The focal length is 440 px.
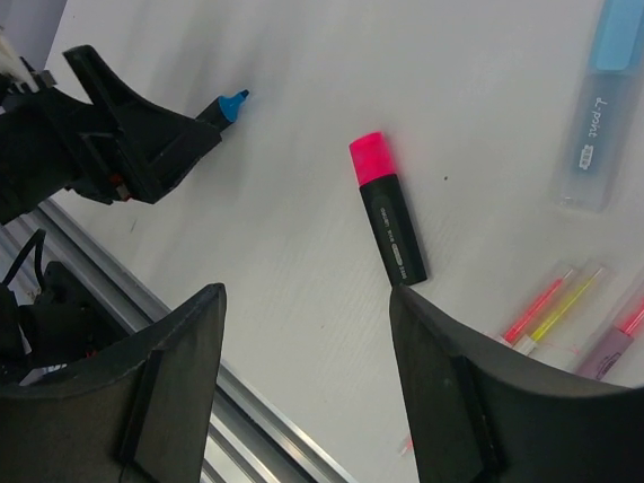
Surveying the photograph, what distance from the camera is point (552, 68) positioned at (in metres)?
0.26

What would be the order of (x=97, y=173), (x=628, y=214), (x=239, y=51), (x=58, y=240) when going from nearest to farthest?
(x=628, y=214) → (x=97, y=173) → (x=239, y=51) → (x=58, y=240)

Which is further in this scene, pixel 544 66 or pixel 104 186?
pixel 104 186

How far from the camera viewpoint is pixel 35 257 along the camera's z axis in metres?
0.50

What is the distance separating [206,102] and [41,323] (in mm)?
258

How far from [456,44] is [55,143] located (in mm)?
261

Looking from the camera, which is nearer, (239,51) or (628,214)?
(628,214)

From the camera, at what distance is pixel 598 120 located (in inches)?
9.17

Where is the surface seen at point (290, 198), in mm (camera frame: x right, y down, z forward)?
(-25, -34, 346)

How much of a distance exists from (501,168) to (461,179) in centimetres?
2.4

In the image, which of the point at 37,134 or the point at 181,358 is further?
the point at 37,134

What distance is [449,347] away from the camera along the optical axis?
0.09 metres

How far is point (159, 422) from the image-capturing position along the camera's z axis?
0.08 meters

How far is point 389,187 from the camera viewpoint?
0.950 feet

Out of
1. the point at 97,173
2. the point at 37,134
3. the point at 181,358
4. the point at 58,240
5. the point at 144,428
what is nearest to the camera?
the point at 144,428

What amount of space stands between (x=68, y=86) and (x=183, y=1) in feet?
0.68

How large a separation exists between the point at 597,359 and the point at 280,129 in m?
0.27

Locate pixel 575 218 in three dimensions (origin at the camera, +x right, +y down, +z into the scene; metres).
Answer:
(0.141, -0.013, 0.247)

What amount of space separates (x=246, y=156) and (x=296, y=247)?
94mm

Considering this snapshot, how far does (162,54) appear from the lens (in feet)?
1.44

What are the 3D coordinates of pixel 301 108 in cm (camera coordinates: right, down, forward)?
(-1.6, -10.4, 34.7)

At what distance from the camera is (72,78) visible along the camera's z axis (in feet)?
1.72

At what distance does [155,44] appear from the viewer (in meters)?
0.45
